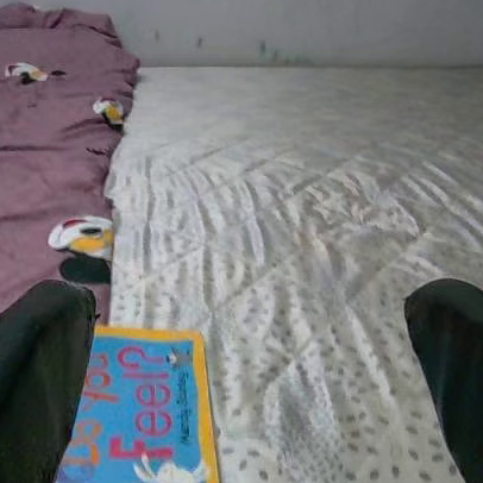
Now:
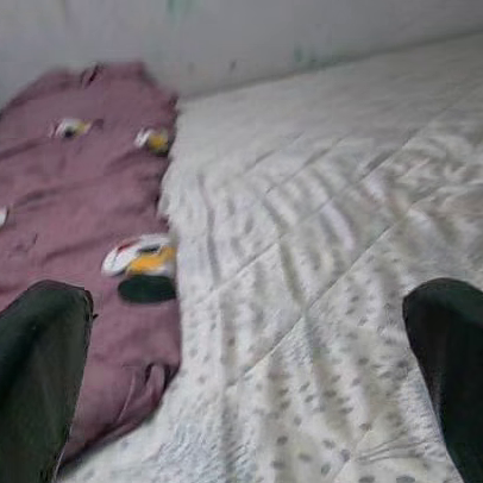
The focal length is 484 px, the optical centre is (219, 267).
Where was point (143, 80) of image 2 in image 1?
[109, 35]
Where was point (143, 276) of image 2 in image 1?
[83, 256]
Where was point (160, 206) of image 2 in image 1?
[106, 184]
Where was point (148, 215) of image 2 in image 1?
[95, 194]
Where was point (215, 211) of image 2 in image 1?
[156, 201]
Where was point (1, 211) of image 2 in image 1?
out of view
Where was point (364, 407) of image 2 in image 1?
[239, 397]
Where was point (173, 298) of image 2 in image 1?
[107, 280]
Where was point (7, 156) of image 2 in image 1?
out of view
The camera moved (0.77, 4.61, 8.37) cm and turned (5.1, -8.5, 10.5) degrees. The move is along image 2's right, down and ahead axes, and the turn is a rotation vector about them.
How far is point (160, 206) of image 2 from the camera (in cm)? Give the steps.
In image 1: (106, 184)
Lens distortion: small
With the camera's turn undone = (106, 184) rotated by (-5.1, 8.5, -10.5) degrees = (171, 244)
Parallax in y = 244 - 206 = 38 px
Pixels from centre = 244 - 267 = -23 px
Depth = (focal length * move down - pixels from centre * move ahead) / parallax = (484 * 4.61 - (-23) * 8.37) / 38 = (2231.24 - (-192.51)) / 38 = 2423.75 / 38 = 63.8 cm
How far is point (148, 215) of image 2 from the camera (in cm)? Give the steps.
In image 1: (95, 194)
Lens distortion: small
With the camera's turn undone = (95, 194) rotated by (-5.1, 8.5, -10.5) degrees = (163, 255)
Parallax in y = 255 - 215 = 40 px
Pixels from centre = 255 - 267 = -12 px
Depth = (focal length * move down - pixels from centre * move ahead) / parallax = (484 * 4.61 - (-12) * 8.37) / 40 = (2231.24 - (-100.44)) / 40 = 2331.68 / 40 = 58.3 cm
